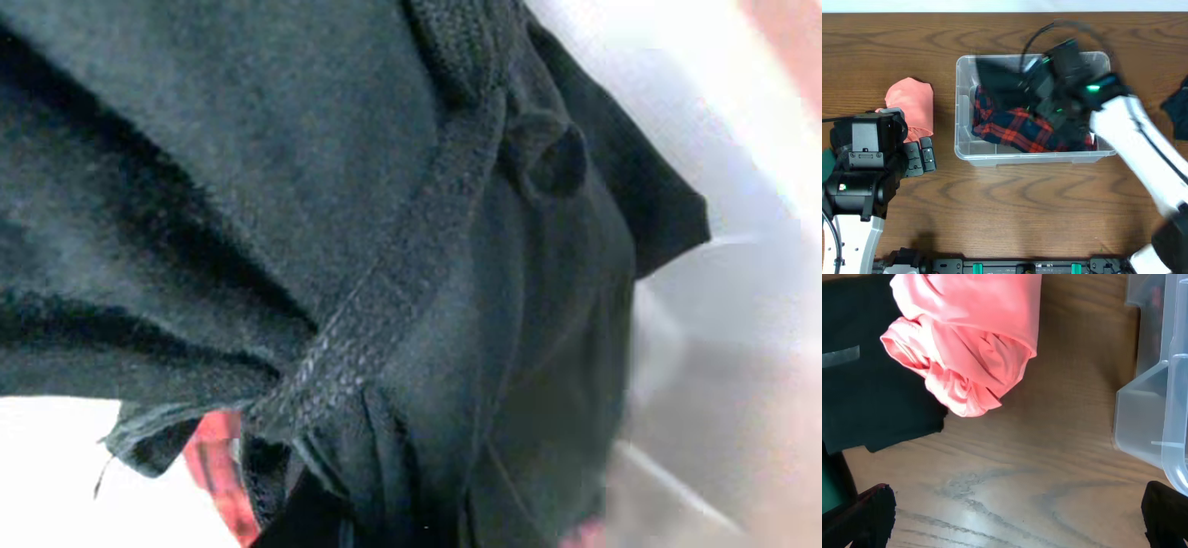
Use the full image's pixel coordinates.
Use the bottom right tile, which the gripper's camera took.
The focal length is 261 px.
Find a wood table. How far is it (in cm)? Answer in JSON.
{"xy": [1059, 469], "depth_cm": 28.6}
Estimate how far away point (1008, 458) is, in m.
0.286
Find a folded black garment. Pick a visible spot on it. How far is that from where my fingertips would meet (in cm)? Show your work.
Where the fingertips would meet: at (1010, 496), depth ≈ 9.5 cm
Folded black garment: at (852, 380), depth ≈ 24.9 cm
Ahead = object depth − fingertip depth = 24.9 − 9.5 = 15.4 cm
Right of the fingertips ≈ -15.4 cm
Down from the fingertips ≈ -5.7 cm
Total distance = √(ahead² + right² + down²) = √(15.4² + (-15.4)² + (-5.7)²) = 22.5 cm
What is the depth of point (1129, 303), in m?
0.307
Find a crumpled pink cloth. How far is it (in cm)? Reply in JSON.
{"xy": [971, 339], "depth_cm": 24.8}
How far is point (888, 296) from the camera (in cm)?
25.6
